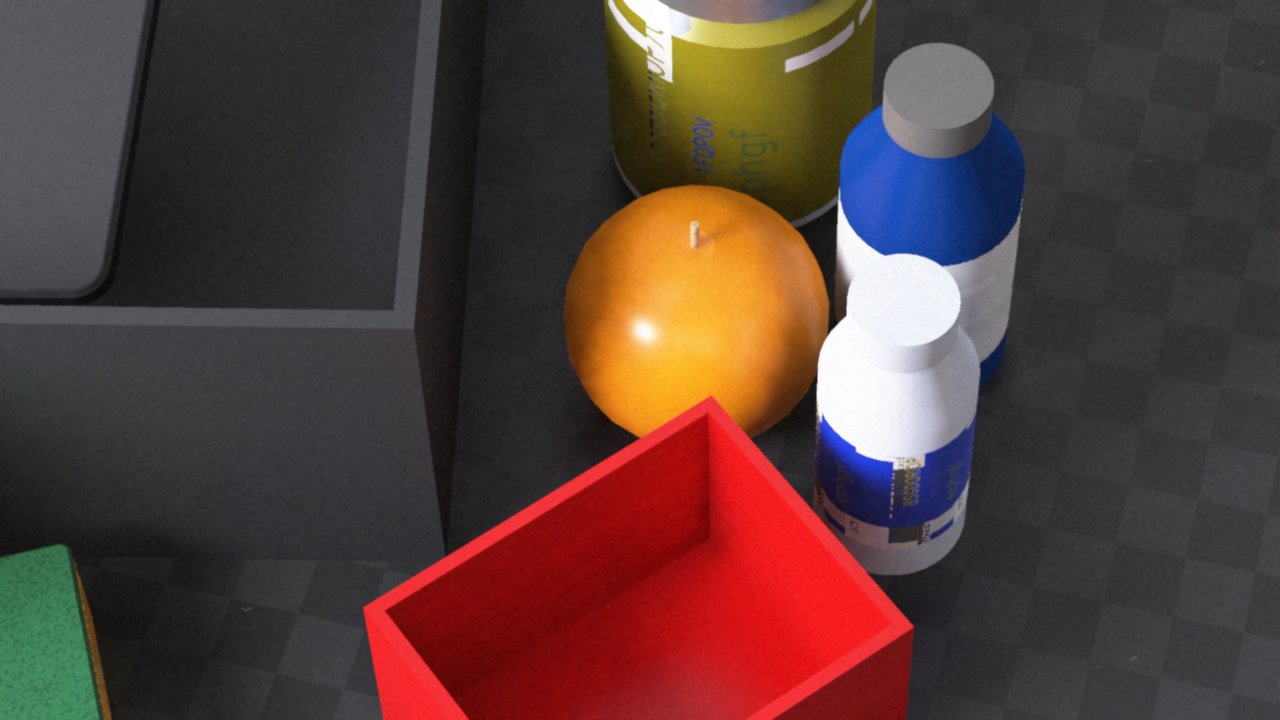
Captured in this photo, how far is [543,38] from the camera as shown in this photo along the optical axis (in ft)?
3.623

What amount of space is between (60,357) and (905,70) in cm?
24.2

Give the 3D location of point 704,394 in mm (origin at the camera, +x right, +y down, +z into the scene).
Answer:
(18, 10, 967)

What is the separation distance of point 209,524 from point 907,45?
281 mm

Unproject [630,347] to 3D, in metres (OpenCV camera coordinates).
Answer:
(-0.003, -0.004, 0.966)

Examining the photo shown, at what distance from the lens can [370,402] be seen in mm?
926

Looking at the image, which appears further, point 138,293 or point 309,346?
point 138,293

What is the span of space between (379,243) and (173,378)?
150mm

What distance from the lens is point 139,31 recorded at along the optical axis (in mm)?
1008

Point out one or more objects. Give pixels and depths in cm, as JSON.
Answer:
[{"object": "bottle", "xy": [936, 188], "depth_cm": 94.5}]

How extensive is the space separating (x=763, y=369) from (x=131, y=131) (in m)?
0.197

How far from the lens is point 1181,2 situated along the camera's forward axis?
110.6cm

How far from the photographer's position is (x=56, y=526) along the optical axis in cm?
98.6

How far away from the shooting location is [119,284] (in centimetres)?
105.0

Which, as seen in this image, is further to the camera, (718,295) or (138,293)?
(138,293)

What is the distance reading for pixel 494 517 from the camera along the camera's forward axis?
1.004 m

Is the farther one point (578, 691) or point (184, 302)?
point (184, 302)

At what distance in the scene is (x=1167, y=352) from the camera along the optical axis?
3.382ft
